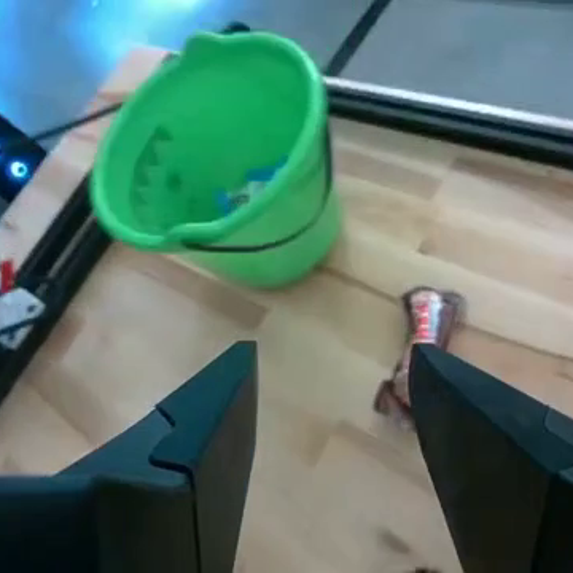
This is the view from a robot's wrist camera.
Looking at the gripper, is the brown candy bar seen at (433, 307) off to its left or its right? Confirmed: right.
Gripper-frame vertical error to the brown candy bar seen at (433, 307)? It's 7.8 cm down in the gripper's frame.
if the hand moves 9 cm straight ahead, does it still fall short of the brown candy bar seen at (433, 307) Yes.
